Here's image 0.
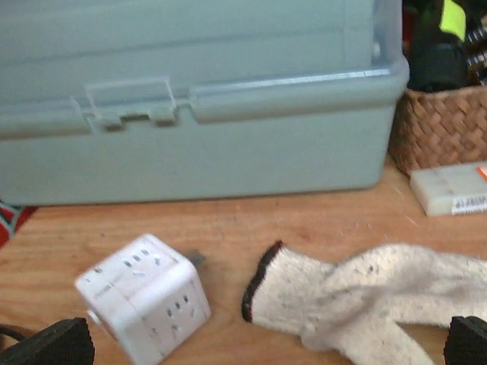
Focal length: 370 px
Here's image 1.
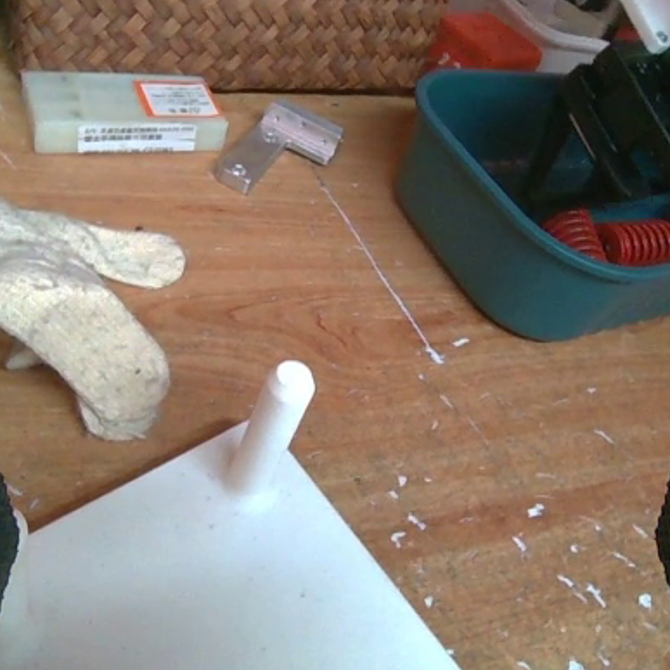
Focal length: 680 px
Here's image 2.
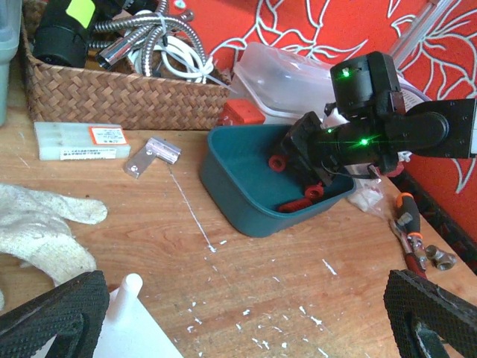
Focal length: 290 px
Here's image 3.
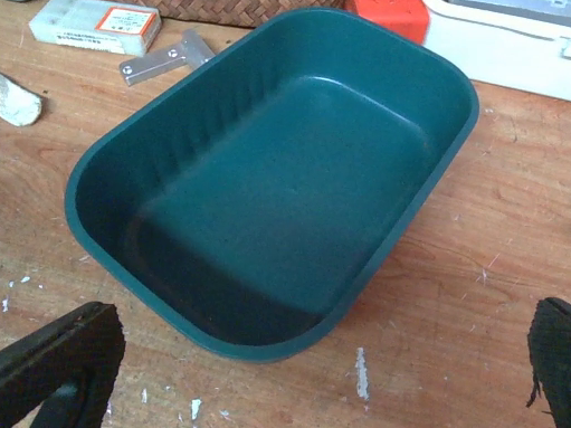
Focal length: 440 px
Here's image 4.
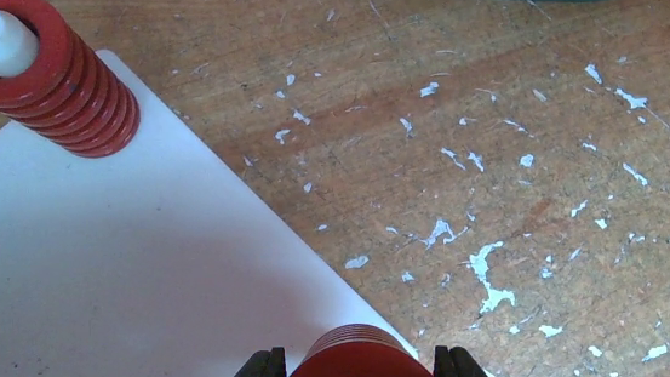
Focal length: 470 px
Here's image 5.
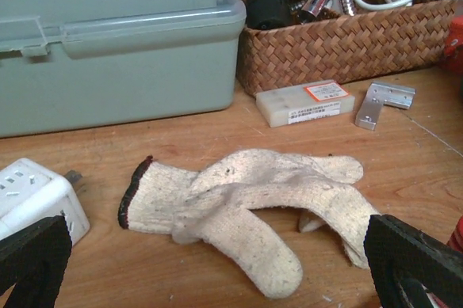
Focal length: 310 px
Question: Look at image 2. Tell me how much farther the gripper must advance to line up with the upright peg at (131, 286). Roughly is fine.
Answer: approximately 7 cm

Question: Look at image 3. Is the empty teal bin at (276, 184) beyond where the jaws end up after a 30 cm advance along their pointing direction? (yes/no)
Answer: no

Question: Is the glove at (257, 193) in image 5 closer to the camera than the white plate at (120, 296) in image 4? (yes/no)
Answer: no

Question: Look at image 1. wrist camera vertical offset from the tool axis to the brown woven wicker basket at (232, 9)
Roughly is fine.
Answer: up 4 cm

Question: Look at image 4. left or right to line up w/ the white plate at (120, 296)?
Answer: left

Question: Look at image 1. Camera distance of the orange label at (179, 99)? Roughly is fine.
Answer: approximately 36 cm

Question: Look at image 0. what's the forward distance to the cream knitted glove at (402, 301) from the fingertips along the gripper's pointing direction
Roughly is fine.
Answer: approximately 9 cm

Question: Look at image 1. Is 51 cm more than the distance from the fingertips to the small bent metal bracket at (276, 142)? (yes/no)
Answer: yes

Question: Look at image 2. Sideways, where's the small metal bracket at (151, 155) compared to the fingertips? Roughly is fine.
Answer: left 13 cm

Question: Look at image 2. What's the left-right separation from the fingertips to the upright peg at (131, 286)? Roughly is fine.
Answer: left 8 cm

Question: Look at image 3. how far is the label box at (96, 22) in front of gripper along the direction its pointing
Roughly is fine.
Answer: approximately 32 cm

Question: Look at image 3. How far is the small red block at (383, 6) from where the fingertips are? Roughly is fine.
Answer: approximately 31 cm

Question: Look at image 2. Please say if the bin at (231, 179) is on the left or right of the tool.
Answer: left

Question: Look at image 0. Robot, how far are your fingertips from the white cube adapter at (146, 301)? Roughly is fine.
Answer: approximately 13 cm

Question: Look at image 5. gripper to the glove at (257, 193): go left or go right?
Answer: right

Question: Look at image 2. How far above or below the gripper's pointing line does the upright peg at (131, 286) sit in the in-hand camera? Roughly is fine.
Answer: down 8 cm

